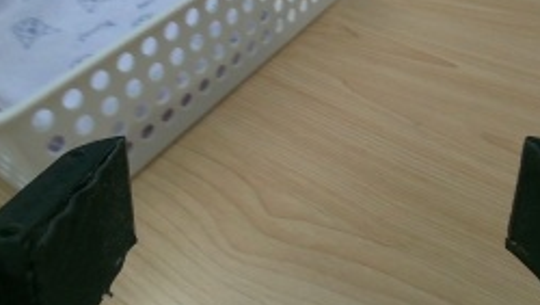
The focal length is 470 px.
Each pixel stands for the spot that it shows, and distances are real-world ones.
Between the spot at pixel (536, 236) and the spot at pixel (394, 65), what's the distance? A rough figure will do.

Around 233 millimetres.

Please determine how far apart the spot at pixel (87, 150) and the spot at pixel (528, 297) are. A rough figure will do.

Around 187 millimetres.

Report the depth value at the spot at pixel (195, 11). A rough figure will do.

Around 238 millimetres.

